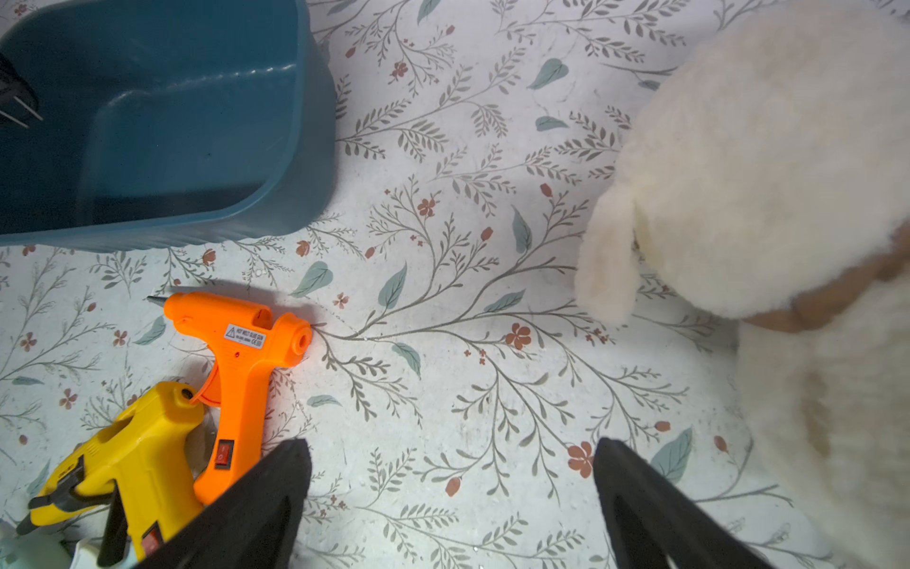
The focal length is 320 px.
**What is the fingertip distance to the orange glue gun at column 241, row 339 (cm)? Digits only.**
17.9

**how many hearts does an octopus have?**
an octopus has three hearts.

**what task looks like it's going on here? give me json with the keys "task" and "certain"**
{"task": "probably picking up or sorting items on a table", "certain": false}

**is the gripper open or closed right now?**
open, fingers wide apart

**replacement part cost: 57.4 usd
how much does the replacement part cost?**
the replacement part costs 57.4 usd.

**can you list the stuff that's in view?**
there's an orange glue gun, a yellow glue gun, a blue plastic tub with something black with metal prongs at its edge, a fluffy cream plush thing, a leafy floral cloth and two dark gripper fingers.

